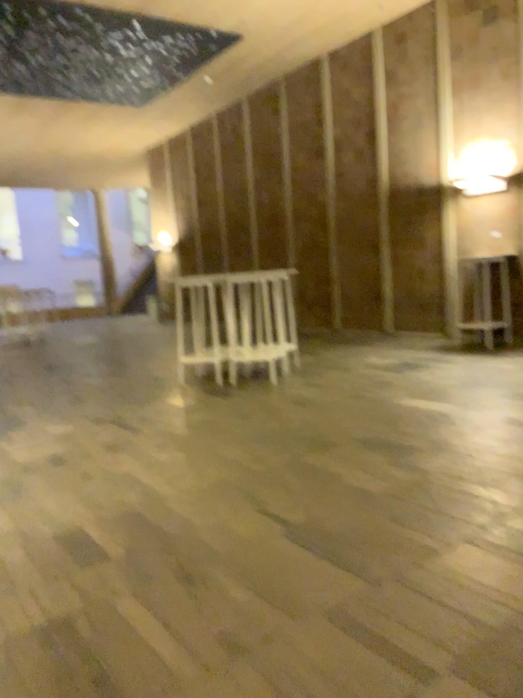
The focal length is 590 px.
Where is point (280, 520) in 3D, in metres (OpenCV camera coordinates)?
(0.09, 0.82, 2.68)

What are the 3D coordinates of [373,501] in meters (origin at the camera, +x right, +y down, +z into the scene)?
(0.54, 0.77, 2.81)

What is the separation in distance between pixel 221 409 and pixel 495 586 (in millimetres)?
2995

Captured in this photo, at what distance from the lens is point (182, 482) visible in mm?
3242

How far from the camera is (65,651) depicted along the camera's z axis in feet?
6.02

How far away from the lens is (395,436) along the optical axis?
380cm

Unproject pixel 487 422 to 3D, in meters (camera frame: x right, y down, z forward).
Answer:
(1.54, 0.55, 3.96)

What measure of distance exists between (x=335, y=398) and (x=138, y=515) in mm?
2423

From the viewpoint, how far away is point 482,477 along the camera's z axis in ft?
9.94

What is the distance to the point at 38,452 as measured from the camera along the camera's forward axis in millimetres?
3924

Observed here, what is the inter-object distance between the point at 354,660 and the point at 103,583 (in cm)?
101

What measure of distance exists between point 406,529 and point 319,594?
614 mm

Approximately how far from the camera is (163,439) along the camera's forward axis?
4090mm

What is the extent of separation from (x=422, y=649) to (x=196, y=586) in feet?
2.74

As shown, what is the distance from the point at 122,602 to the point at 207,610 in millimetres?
317

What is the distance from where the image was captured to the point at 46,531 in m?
2.70

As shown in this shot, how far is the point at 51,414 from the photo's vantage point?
16.2 feet

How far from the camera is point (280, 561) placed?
2.31 m
